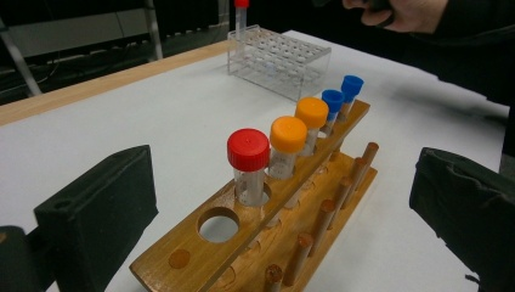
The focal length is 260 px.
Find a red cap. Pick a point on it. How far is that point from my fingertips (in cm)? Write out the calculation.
Where the fingertips would meet: at (281, 161), depth ≈ 11.2 cm
Red cap: at (247, 141), depth ≈ 12.7 cm
Ahead = object depth − fingertip depth = 12.7 − 11.2 = 1.5 cm
Right of the fingertips ≈ -1.5 cm
Down from the fingertips ≈ -0.9 cm
Distance = √(ahead² + right² + down²) = √(1.5² + (-1.5)² + (-0.9)²) = 2.3 cm
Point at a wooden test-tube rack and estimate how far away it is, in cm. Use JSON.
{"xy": [186, 264], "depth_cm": 12.5}
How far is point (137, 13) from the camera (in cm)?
162.7
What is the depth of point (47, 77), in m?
1.632
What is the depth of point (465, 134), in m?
0.384
